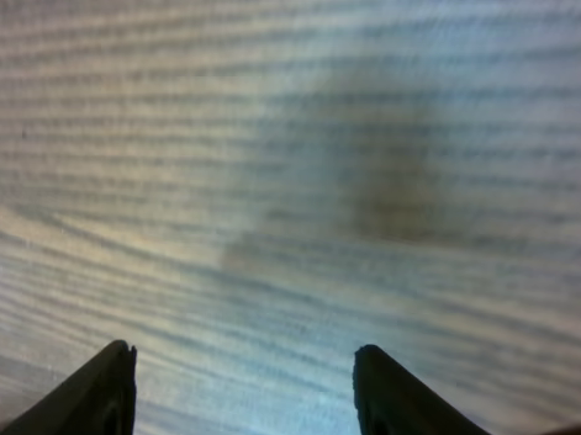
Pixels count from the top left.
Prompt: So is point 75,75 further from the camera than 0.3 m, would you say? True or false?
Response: false

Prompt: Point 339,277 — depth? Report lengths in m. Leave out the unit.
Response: 0.135

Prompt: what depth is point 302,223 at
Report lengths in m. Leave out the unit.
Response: 0.133

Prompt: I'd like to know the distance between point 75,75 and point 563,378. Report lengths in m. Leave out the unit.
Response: 0.190

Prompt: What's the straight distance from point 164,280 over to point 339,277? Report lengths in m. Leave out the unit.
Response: 0.065

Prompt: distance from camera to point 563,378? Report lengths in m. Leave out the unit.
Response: 0.129

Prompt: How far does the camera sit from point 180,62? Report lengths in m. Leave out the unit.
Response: 0.130

